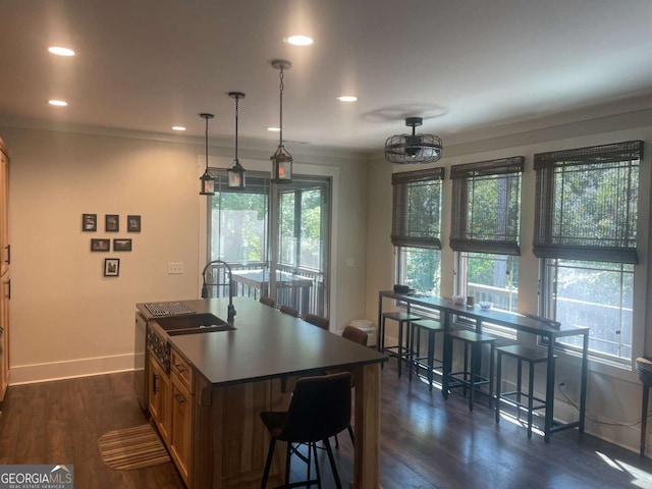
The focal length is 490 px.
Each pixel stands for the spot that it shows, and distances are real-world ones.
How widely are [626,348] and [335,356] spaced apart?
2442mm

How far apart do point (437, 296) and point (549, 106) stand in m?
2.23

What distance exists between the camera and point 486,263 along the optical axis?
4.83 meters

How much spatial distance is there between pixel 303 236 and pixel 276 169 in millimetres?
3261

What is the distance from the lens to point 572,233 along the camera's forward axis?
394 cm

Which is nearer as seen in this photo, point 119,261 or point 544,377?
point 544,377

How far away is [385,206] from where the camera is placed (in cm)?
623

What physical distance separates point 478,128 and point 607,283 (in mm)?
1876

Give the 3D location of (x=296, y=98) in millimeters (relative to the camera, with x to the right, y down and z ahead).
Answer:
(-218, -1097, 3674)

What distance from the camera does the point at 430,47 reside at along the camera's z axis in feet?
8.50

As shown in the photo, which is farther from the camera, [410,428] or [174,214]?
[174,214]

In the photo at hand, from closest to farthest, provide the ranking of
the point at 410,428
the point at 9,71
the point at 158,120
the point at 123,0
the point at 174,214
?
the point at 123,0 < the point at 9,71 < the point at 410,428 < the point at 158,120 < the point at 174,214

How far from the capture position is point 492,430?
3816mm

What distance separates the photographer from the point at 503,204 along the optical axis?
4551 millimetres

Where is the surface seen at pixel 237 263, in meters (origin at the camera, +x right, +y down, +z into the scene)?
(-1.04, 0.22, 5.78)

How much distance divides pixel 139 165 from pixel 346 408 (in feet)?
12.5

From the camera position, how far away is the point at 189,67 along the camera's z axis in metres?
2.96

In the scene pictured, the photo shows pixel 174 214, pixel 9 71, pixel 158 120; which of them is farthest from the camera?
pixel 174 214

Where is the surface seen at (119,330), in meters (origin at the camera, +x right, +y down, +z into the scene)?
(-2.18, 0.91, 5.16)

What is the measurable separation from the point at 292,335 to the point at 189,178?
298cm

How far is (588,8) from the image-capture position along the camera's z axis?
6.92ft

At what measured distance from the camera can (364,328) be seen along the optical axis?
6.23 m

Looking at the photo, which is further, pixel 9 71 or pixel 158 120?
pixel 158 120
